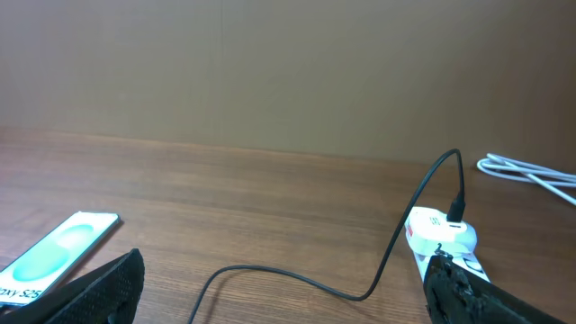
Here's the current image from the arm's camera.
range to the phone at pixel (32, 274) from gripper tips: 35.2 cm.
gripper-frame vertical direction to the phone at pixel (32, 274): Down.
